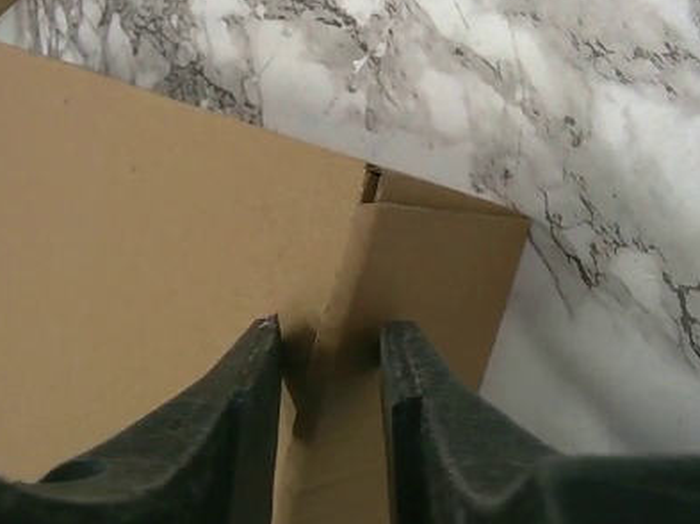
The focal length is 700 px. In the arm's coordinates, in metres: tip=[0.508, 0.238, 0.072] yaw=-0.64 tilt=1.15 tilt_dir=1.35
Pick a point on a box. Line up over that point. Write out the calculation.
Box: pixel (113, 243)
Where the gripper would land: (334, 331)
Gap right in the image ≈ -0.085 m
Gap up in the image ≈ 0.025 m
Image right, in the arm's axes = (cos(yaw), sin(yaw)) = (cos(-0.64), sin(-0.64)) = (0.802, -0.597)
Image up, in the arm's axes = (-sin(yaw), cos(yaw)) = (0.597, 0.802)
Move = gap right × image right + gap up × image up = -0.085 × (0.802, -0.597) + 0.025 × (0.597, 0.802) = (-0.053, 0.071) m
Target = tip + move = (0.508, 0.238) + (-0.053, 0.071) = (0.455, 0.309) m
Distance to move = √((-0.053)² + 0.071²) = 0.089 m
Already lined up (within 0.02 m)? 0.089 ≥ 0.02, so no
